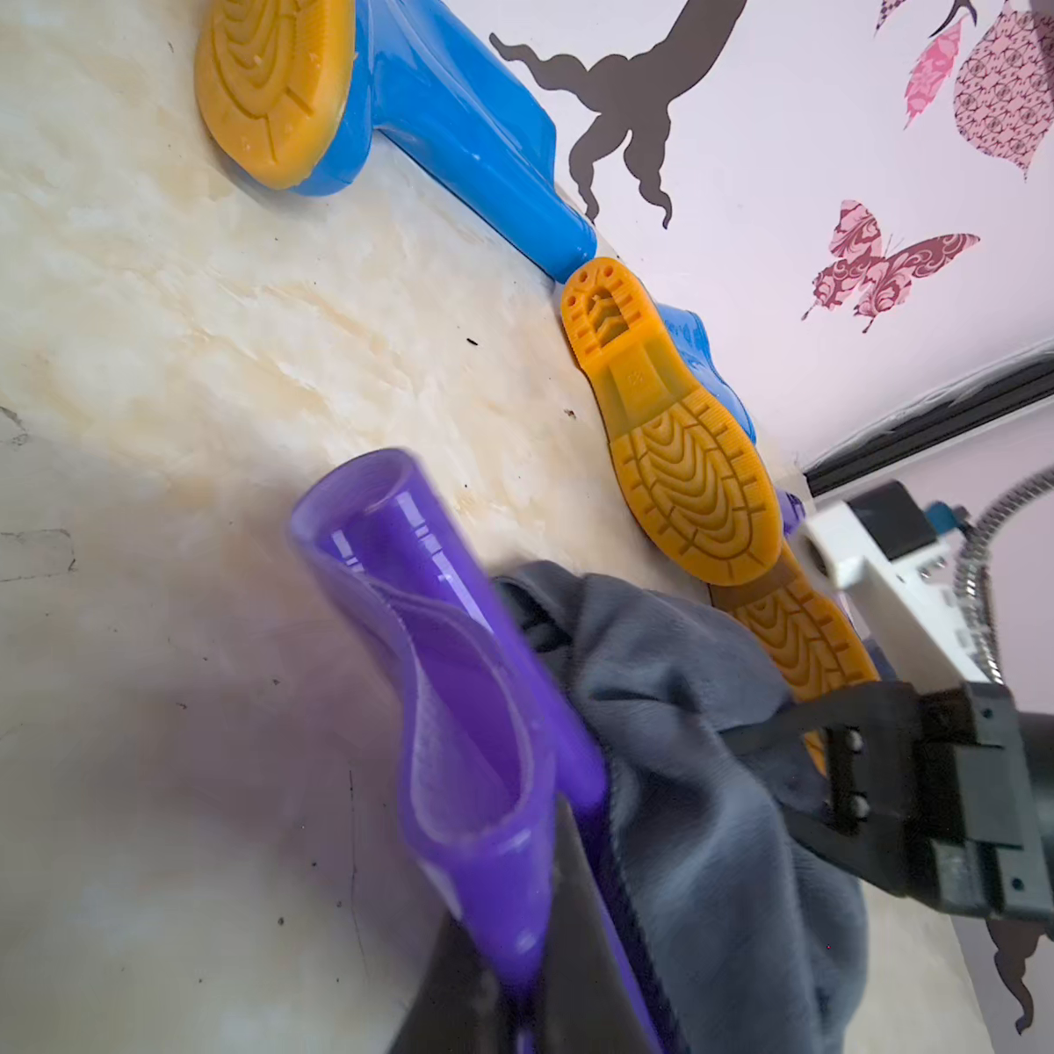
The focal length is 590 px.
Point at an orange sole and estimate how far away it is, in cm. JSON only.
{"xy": [698, 492], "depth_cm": 38.4}
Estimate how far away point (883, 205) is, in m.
0.649
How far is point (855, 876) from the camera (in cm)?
21.1
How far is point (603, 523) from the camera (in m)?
0.375
